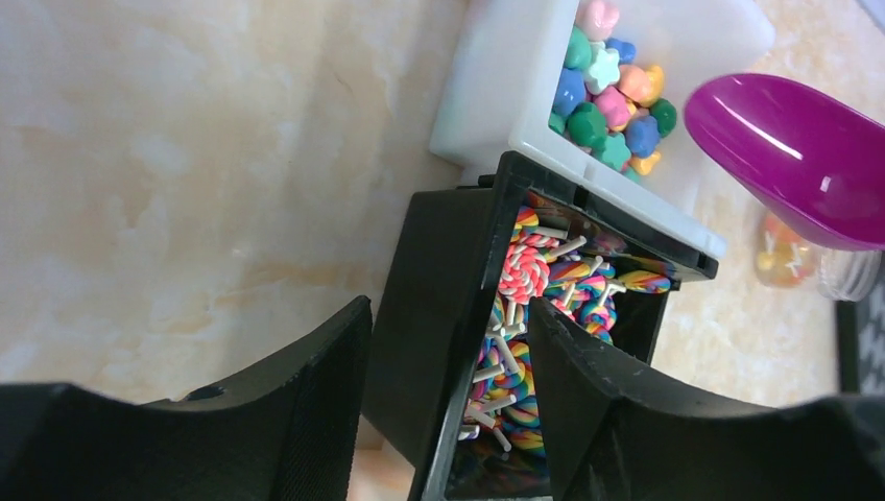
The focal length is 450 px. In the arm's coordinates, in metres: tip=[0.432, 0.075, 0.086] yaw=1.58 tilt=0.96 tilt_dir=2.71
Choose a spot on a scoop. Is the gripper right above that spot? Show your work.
Scoop: at (788, 140)
Going straight down, the gripper lands at: (449, 309)
Gap right in the picture ~ 0.177 m
Gap up in the picture ~ 0.071 m
Picture right, in the arm's axes = (cos(yaw), sin(yaw)) = (cos(1.58), sin(1.58)) = (-0.009, 1.000)
Picture up, in the arm's axes = (-sin(yaw), cos(yaw)) = (-1.000, -0.009)
Move = gap right * picture right + gap up * picture up = 0.177 * (-0.009, 1.000) + 0.071 * (-1.000, -0.009) = (-0.073, 0.176) m
Goal = tip + move = (0.432, 0.075) + (-0.073, 0.176) = (0.359, 0.251) m
Length of the move = sqrt((-0.073)**2 + 0.176**2) = 0.191 m
Lined up (within 0.02 m)? 0.191 >= 0.02, so no
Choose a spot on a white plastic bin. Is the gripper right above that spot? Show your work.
White plastic bin: at (701, 37)
Going straight down, the gripper lands at: (449, 309)
Gap right in the picture ~ 0.152 m
Gap up in the picture ~ 0.126 m
Picture right, in the arm's axes = (cos(yaw), sin(yaw)) = (cos(1.58), sin(1.58)) = (-0.009, 1.000)
Picture up, in the arm's axes = (-sin(yaw), cos(yaw)) = (-1.000, -0.009)
Move = gap right * picture right + gap up * picture up = 0.152 * (-0.009, 1.000) + 0.126 * (-1.000, -0.009) = (-0.127, 0.151) m
Goal = tip + move = (0.432, 0.075) + (-0.127, 0.151) = (0.305, 0.226) m
Length of the move = sqrt((-0.127)**2 + 0.151**2) = 0.197 m
Lined up (within 0.02 m)? 0.197 >= 0.02, so no
